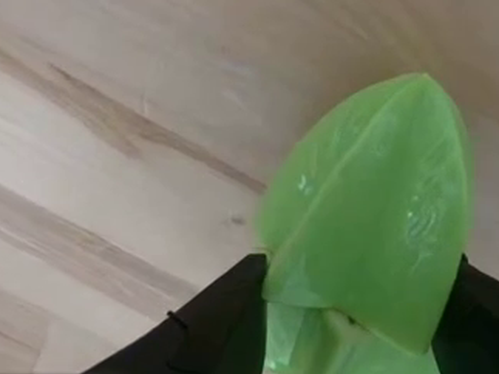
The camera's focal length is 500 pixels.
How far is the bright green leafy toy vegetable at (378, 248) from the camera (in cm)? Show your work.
True size ~ 3.6 cm
Endpoints: (266, 248), (464, 248)
Size in pixels = 464 - 266 = 198 px
Depth = focal length * true size / size in pixels = 500 * 3.6 / 198 = 9.1 cm
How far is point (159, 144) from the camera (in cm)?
11.7
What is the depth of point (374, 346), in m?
0.094
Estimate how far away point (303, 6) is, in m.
0.097
